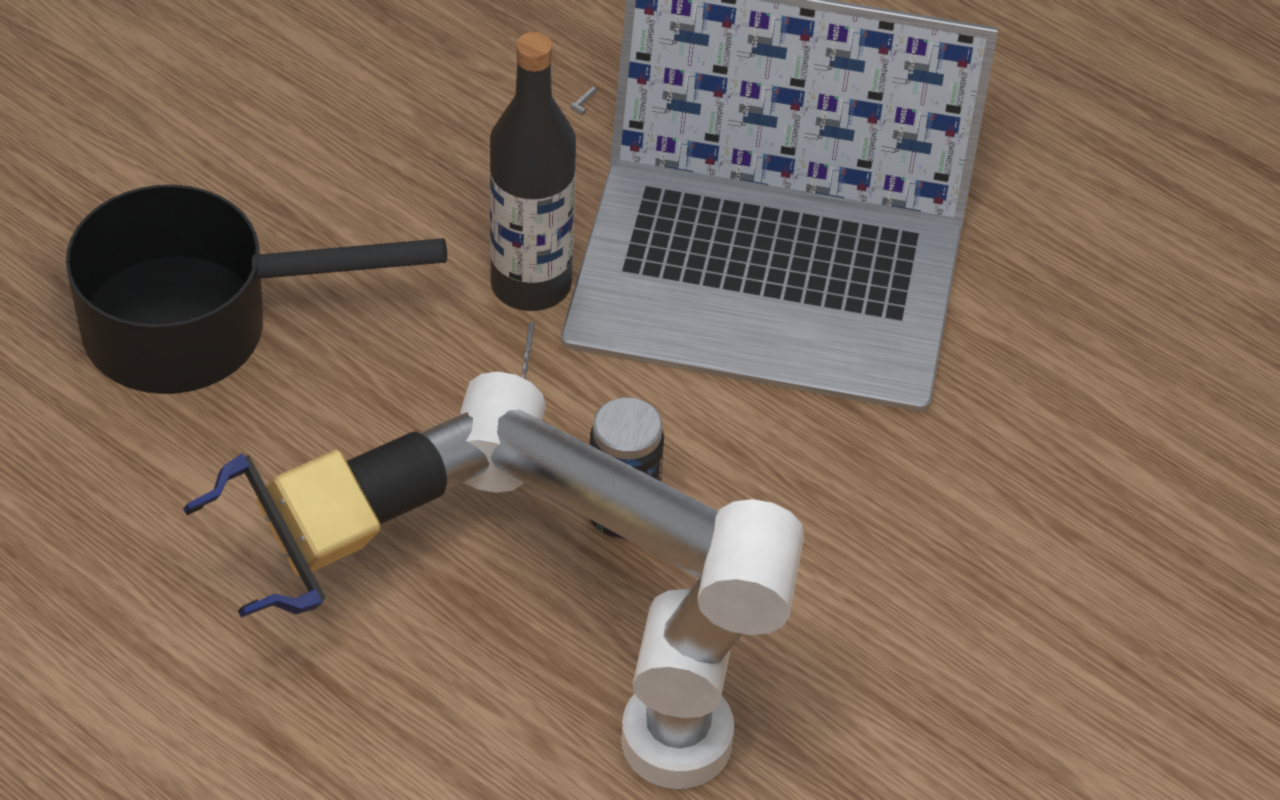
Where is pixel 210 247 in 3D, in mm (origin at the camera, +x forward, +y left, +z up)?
(2637, 396, 141)

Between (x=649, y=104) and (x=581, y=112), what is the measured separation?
0.12 metres

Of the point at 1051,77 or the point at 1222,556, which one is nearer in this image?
the point at 1222,556

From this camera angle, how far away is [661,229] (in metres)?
2.69

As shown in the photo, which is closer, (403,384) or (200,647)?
(200,647)

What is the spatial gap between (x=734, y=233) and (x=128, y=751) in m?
0.77

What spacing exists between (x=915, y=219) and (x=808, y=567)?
0.42 m

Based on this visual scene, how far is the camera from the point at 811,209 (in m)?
2.71

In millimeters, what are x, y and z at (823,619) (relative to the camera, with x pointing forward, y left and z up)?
(2427, -156, -186)

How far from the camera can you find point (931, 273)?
8.746ft

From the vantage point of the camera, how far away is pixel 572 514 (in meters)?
2.49

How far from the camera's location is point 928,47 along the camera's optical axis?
8.553 ft

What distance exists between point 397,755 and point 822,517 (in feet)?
1.43

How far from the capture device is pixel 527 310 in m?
2.63

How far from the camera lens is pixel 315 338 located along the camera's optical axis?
260.3 cm

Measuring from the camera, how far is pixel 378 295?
2638mm

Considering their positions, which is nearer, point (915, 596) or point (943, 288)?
point (915, 596)
